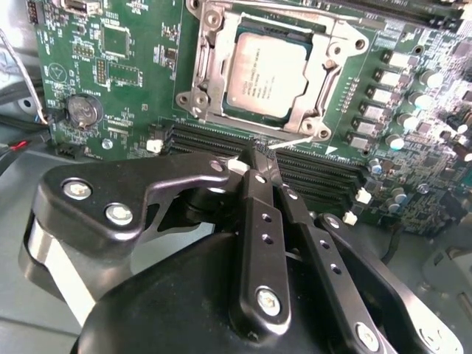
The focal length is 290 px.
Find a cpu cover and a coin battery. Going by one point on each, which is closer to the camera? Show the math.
Cpu cover: pixel (210, 70), depth ≈ 17.1 cm
Coin battery: pixel (83, 110), depth ≈ 19.6 cm
Compare the depths: 17.1 < 19.6
Answer: cpu cover
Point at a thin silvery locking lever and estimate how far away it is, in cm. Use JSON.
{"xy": [294, 141], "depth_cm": 19.4}
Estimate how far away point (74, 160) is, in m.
0.218
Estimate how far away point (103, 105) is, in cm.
19.9
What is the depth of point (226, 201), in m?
0.117
